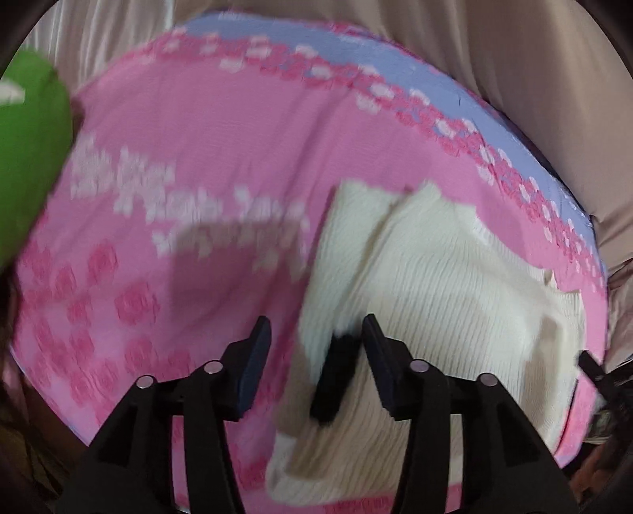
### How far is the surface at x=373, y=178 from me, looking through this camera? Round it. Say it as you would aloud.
twenty centimetres

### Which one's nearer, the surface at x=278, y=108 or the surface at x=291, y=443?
the surface at x=291, y=443

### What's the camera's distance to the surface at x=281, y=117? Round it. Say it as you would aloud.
twenty centimetres

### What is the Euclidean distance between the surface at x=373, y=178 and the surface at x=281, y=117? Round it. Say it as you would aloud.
eleven centimetres

